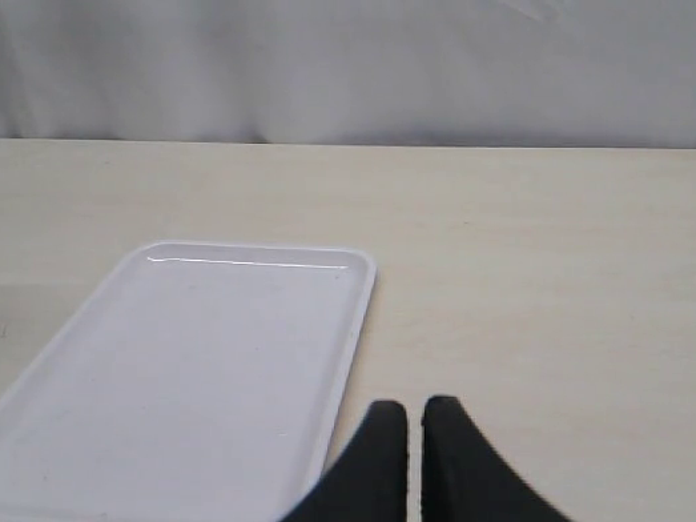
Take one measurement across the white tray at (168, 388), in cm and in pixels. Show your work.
Actual size ≈ 20.0 cm
Opposite edges: (13, 384), (337, 412)
Size in the image = sqrt((337 - 13)^2 + (412 - 384)^2) = 325 px
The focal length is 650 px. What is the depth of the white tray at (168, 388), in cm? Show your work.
Depth = focal length * actual size / size in the image = 650 * 20.0 / 325 = 40.0 cm
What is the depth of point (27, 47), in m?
0.71
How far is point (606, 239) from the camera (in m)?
0.55
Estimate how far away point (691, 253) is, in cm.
52.6
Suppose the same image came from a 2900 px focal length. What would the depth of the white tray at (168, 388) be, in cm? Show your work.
Depth = focal length * actual size / size in the image = 2900 * 20.0 / 325 = 178.5 cm
